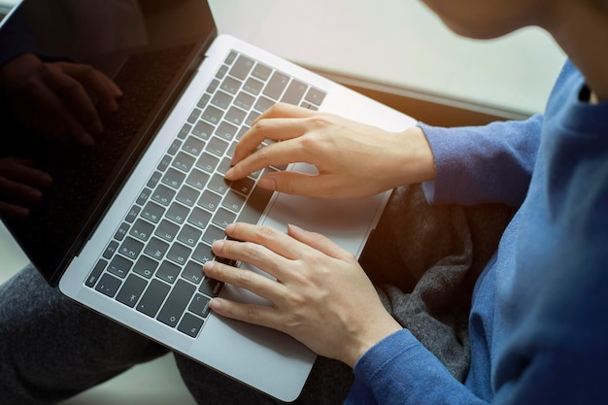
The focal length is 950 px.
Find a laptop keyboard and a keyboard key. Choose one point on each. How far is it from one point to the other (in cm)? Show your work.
Laptop keyboard: pixel (193, 199), depth ≈ 91.3 cm
Keyboard key: pixel (176, 303), depth ≈ 86.3 cm
Offset in the image plane ≈ 9.5 cm
Depth offset = 91.3 - 86.3 = 5.0 cm
Distance = √(offset in the image plane² + depth offset²) = √(9.5² + 5.0²) = 10.7 cm
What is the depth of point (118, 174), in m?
0.91
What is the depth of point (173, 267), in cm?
87.9
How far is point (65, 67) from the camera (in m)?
0.85
